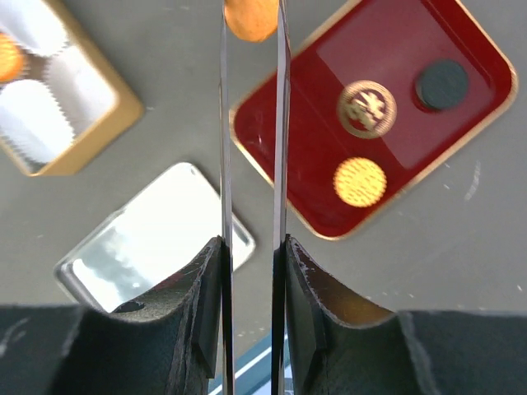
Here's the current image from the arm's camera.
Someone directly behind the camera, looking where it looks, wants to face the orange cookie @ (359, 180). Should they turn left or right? right
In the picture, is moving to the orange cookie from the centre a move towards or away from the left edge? away from
